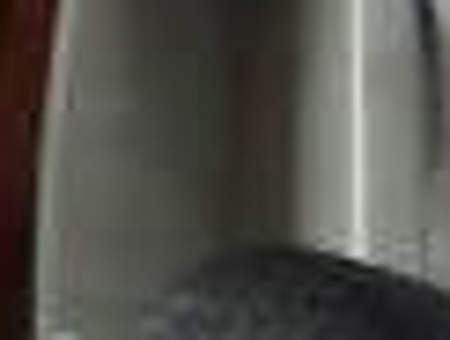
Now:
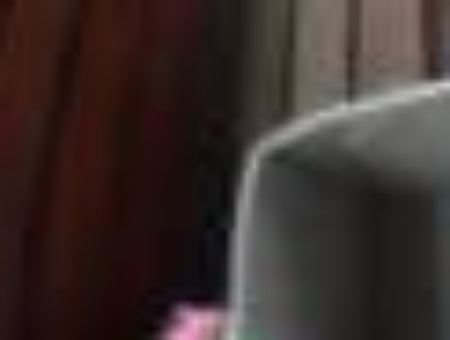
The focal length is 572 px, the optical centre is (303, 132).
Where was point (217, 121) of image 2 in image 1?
hidden
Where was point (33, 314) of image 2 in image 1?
out of view
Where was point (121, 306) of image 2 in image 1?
hidden
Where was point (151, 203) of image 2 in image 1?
hidden
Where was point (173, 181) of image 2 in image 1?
hidden
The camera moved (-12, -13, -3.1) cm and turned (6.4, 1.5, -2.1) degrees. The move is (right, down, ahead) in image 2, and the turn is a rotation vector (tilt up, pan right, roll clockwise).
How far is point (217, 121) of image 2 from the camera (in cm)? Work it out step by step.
Same point in image 1: hidden, so can't triangulate
Depth by eye ~ 121.8 cm
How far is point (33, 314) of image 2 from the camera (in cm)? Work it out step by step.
Same point in image 1: out of view, so can't triangulate
Depth by eye ~ 92.5 cm
